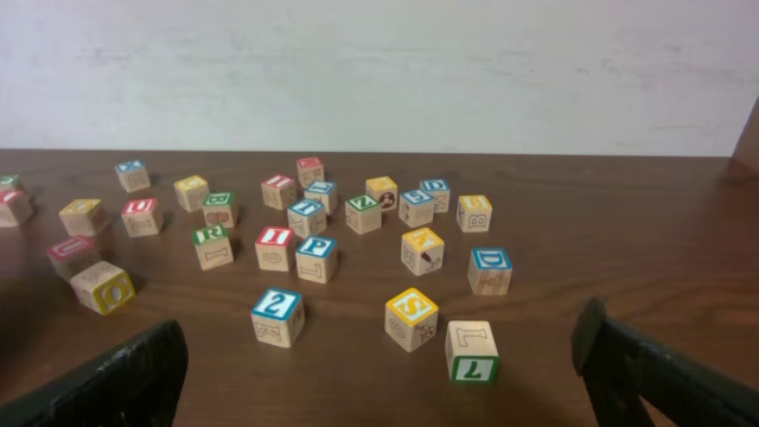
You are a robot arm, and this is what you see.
Q1. If the red-lettered cube seen at (275, 243) and the yellow-faced cube seen at (409, 308) were both pushed leftward across the camera's view, which of the yellow-faced cube seen at (409, 308) or the red-lettered cube seen at (275, 243) would be in the lead?
A1. The red-lettered cube

Q2. If a robot misplaced the green-faced cube seen at (470, 343) onto the red-lettered cube seen at (275, 243)'s location, which direction in the image fixes it, left or right?
A2. Right

Q3. Gripper's leading side when heading for the green-faced cube seen at (470, 343), camera view: left or right?
A3. Right

Q4. When handing tools across in bottom-to-top image order, which of the green-faced cube seen at (470, 343) or the red-lettered cube seen at (275, 243) passes over last?
A4. The red-lettered cube

